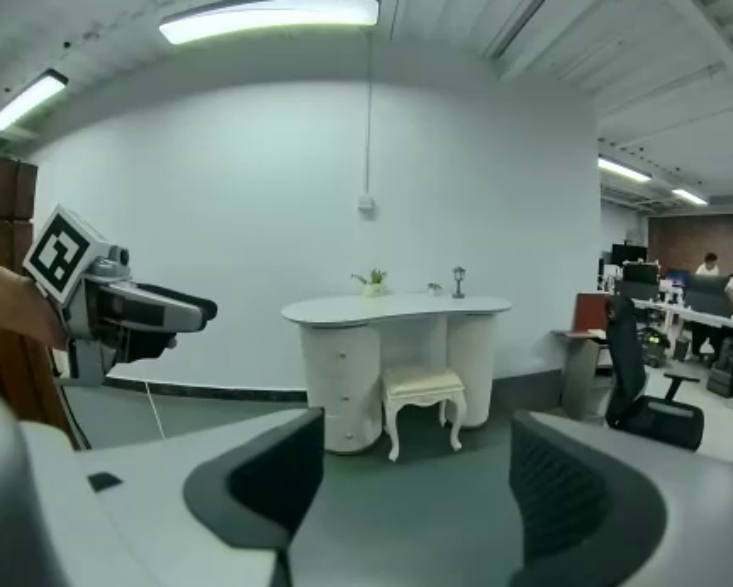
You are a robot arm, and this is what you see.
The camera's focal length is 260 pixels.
**Judging by depth only, is the surface at [548, 156] nearer to the viewer than the stool located at [425, 394]?**
No

**The surface at [548, 156] to the stool located at [425, 394], how far in m?**
1.97 meters

**Camera-to-surface at [189, 162] range in m?**
1.55 meters

**Can you tell me whether the surface at [518, 209] or the surface at [623, 277] is closer to the camera?**
The surface at [518, 209]

**Report the depth value at the surface at [482, 260]. [m]**
1.67 meters

